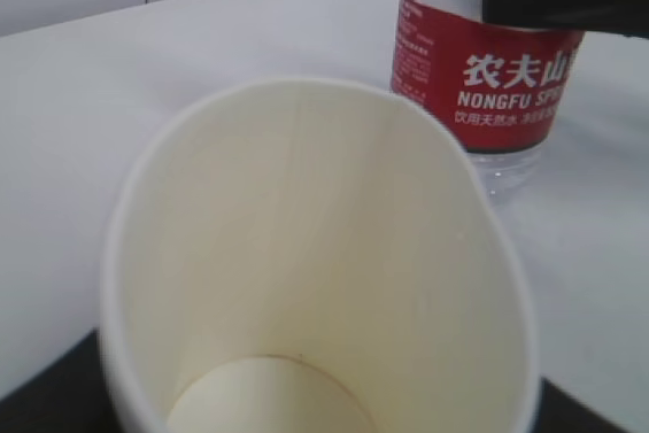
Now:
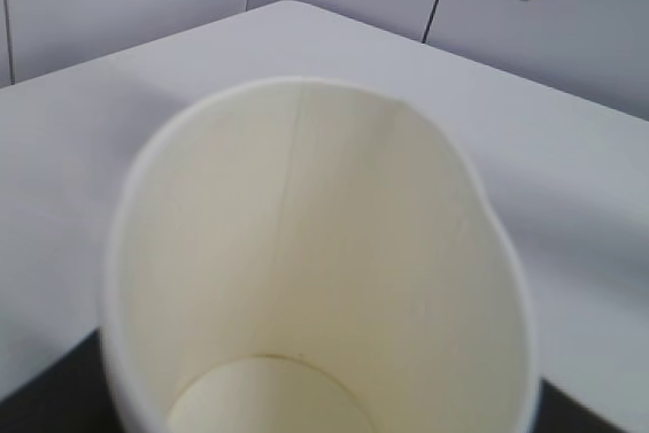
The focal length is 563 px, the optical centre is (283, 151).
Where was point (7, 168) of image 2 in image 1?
[149, 56]
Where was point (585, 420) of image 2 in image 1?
on the gripper
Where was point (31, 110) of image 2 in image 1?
[164, 18]
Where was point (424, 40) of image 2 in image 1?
out of view
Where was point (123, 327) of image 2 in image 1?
on the gripper
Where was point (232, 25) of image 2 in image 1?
out of view
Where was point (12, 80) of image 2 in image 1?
out of view
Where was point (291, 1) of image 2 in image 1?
out of view
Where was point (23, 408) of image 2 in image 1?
on the gripper
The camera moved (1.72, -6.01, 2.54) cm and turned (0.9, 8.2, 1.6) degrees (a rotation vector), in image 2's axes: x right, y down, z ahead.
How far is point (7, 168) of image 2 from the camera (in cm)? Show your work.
In image 1: (149, 56)
Lens distortion: small
Corrected for the turn = (149, 56) rotated by (-0.9, -8.2, -1.6) degrees = (58, 66)
Parallax in y = 66 - 168 = -102 px
Pixels from centre = 66 - 151 = -85 px
Depth = (focal length * move down - pixels from centre * move ahead) / parallax = (563 * (-6.01) - (-85) * 2.54) / (-102) = (-3383.63 - (-215.9)) / (-102) = -3167.73 / (-102) = 31.1 cm
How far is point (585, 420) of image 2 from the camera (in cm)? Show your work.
In image 1: it moves with the camera, so can't triangulate
Depth ~ 7.1 cm
